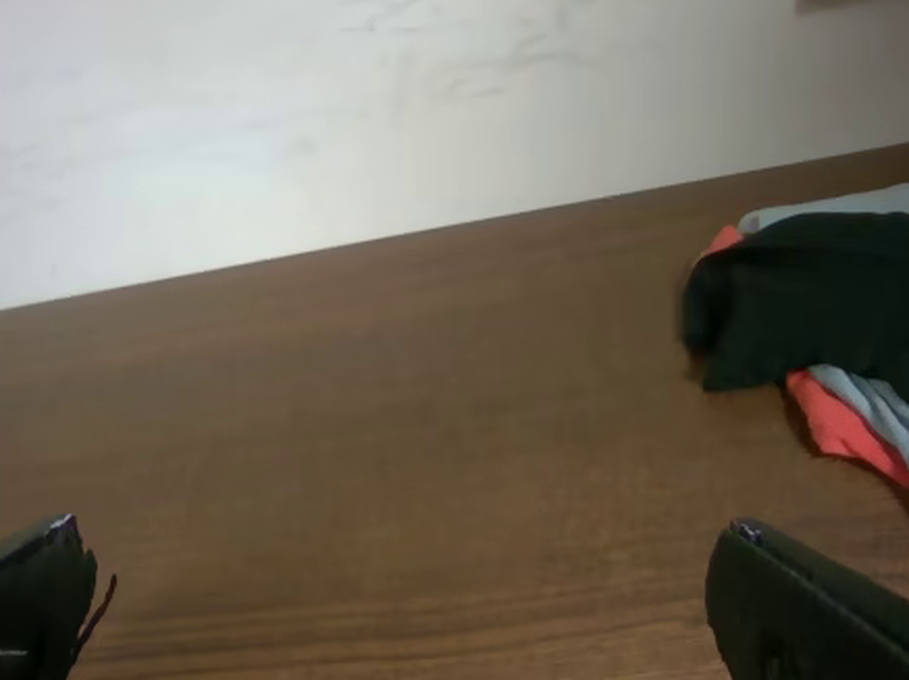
### How far left or right should I steer the arm to line up with the red garment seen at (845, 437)?
Should be 20.2 centimetres to the right.

### How far past the fingertips, in the pointing direction, is the red garment?
18.0 centimetres or so.

